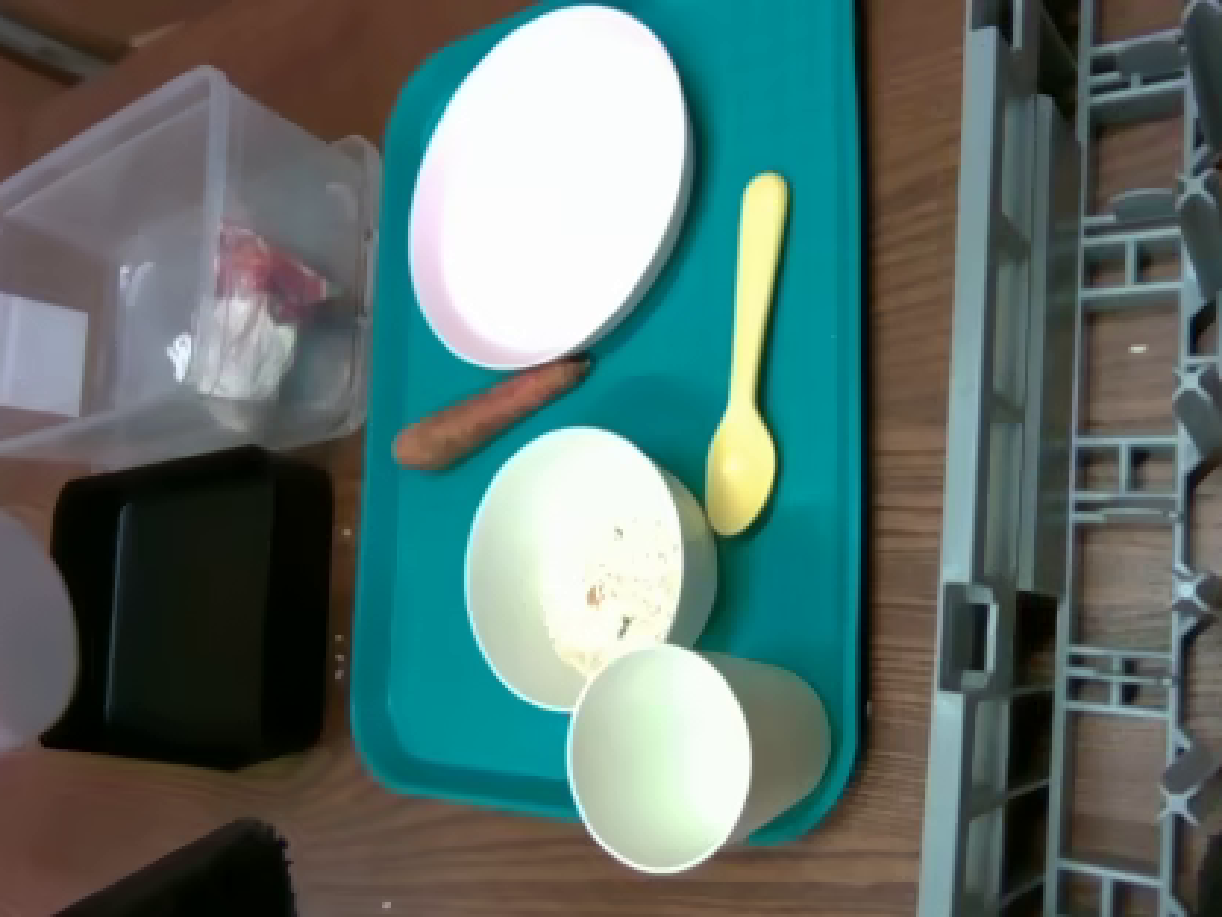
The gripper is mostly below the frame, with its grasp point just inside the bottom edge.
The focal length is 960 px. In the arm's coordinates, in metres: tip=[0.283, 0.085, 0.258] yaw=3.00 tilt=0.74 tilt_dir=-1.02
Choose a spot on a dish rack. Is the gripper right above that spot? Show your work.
Dish rack: pixel (1064, 689)
Going straight down, the gripper lands at: (1134, 715)
Offset right in the image ≈ -0.020 m
Offset up in the image ≈ 0.008 m
Image right, in the arm's axes = (cos(yaw), sin(yaw)) = (cos(3.00), sin(3.00)) = (-0.990, 0.141)
Image up, in the arm's axes = (-sin(yaw), cos(yaw)) = (-0.141, -0.990)
Move = offset right × image right + offset up × image up = -0.020 × (-0.990, 0.141) + 0.008 × (-0.141, -0.990) = (0.019, -0.011) m
New position = tip + move = (0.283, 0.085) + (0.019, -0.011) = (0.302, 0.074) m
Length of the move = √(0.019² + (-0.011)²) = 0.022 m
Lined up (within 0.02 m)? 0.022 ≥ 0.02, so no
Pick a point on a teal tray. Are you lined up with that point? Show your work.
Teal tray: pixel (459, 745)
Going straight down, the gripper lands at: (1134, 715)
Offset right in the image ≈ -0.329 m
Offset up in the image ≈ -0.032 m
Image right, in the arm's axes = (cos(yaw), sin(yaw)) = (cos(3.00), sin(3.00)) = (-0.990, 0.141)
Image up, in the arm's axes = (-sin(yaw), cos(yaw)) = (-0.141, -0.990)
Move = offset right × image right + offset up × image up = -0.329 × (-0.990, 0.141) + (-0.032) × (-0.141, -0.990) = (0.330, -0.015) m
New position = tip + move = (0.283, 0.085) + (0.330, -0.015) = (0.613, 0.070) m
Length of the move = √(0.330² + (-0.015)²) = 0.330 m
Lined up (within 0.02 m)? 0.330 ≥ 0.02, so no
